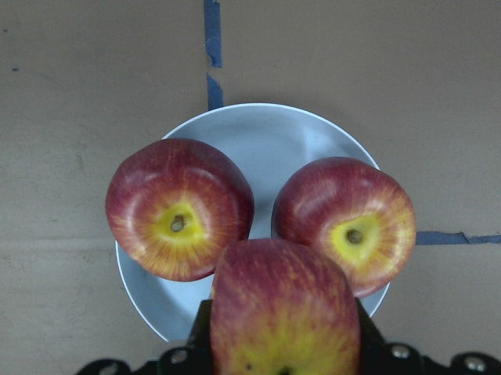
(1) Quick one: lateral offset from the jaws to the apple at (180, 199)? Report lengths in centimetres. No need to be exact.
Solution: 5 centimetres left.
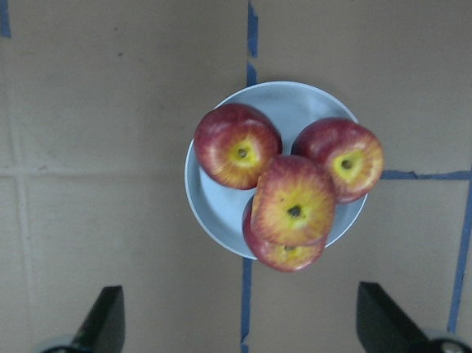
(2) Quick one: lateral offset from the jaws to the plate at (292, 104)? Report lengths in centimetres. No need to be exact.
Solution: 7 centimetres right.
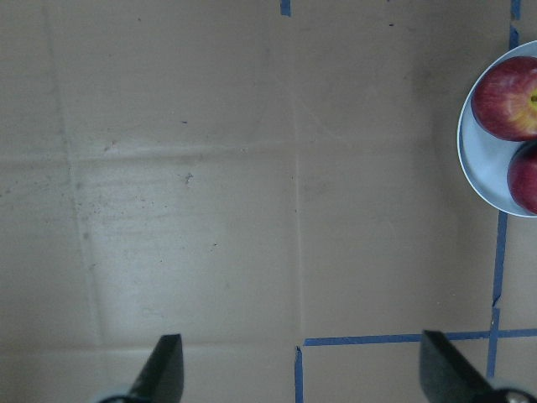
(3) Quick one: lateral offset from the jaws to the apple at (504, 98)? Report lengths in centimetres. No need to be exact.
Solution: 20 centimetres right.
